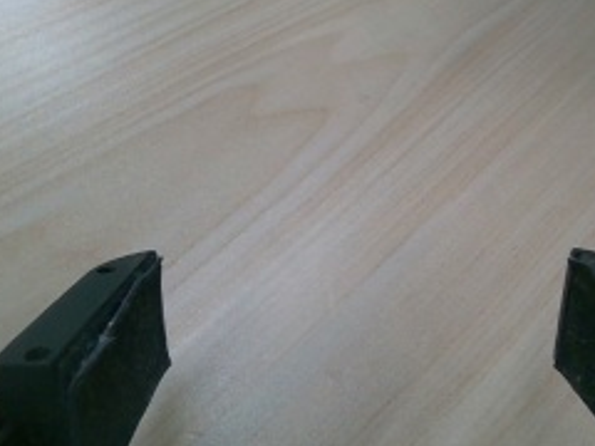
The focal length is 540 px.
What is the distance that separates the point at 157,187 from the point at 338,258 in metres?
0.054

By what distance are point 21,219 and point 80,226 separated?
15 mm

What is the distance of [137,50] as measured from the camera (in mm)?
178

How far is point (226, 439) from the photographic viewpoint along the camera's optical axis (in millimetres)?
118

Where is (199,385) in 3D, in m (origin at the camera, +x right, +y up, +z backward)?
(-0.023, -0.038, -0.124)

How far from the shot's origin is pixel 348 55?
0.189 m

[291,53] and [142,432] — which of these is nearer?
[142,432]

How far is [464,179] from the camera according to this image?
0.166 metres

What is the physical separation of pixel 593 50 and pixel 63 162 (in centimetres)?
19.6

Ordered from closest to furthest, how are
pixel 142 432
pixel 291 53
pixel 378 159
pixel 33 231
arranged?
pixel 142 432
pixel 33 231
pixel 378 159
pixel 291 53

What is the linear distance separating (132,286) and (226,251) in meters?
0.061

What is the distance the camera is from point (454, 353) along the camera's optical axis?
0.445 feet

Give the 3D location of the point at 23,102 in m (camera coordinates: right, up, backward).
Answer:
(-0.080, 0.035, -0.161)

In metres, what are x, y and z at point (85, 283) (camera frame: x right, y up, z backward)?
(-0.032, -0.009, -0.080)

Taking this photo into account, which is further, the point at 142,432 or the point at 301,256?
the point at 301,256

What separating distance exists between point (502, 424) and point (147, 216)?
0.105 meters

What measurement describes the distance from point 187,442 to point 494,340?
8.1 cm

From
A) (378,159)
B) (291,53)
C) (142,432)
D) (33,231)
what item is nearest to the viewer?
(142,432)

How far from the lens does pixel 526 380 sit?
13.4 centimetres

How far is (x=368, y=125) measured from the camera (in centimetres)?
17.3

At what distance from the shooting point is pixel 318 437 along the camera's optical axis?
0.121m

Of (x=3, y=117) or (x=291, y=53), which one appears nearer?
(x=3, y=117)

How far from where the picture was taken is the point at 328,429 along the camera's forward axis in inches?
4.80
